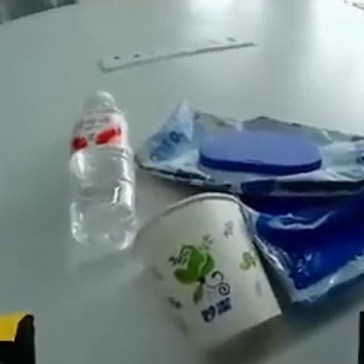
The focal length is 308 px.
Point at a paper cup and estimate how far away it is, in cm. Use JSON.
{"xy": [203, 280], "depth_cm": 15.8}
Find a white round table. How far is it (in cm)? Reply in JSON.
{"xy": [13, 127], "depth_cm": 33.9}
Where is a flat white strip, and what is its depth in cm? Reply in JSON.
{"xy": [166, 54], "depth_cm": 49.5}
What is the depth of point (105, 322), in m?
0.186
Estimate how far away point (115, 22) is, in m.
0.641
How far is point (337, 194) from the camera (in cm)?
21.6
